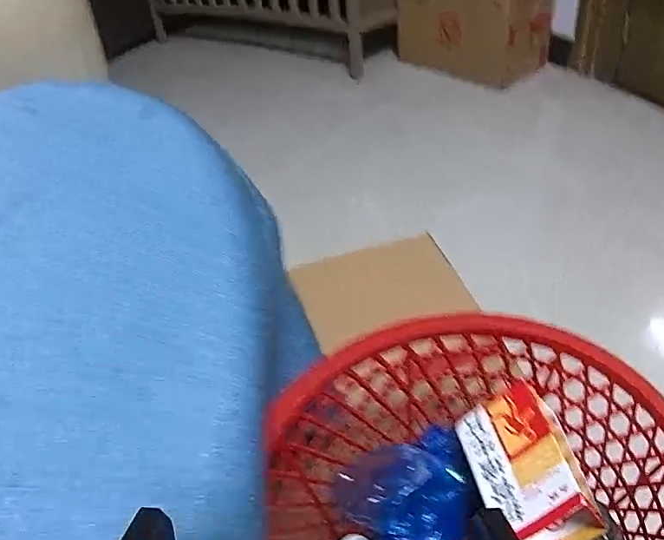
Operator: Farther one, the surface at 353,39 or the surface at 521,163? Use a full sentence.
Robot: Comparing the surface at 521,163 and the surface at 353,39, the more distant object is the surface at 353,39.
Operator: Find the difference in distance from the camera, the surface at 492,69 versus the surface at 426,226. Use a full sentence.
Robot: The surface at 492,69 is more remote from the camera than the surface at 426,226 by 0.50 m.
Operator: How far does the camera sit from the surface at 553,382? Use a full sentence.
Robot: The surface at 553,382 lies at roughly 0.29 m from the camera.
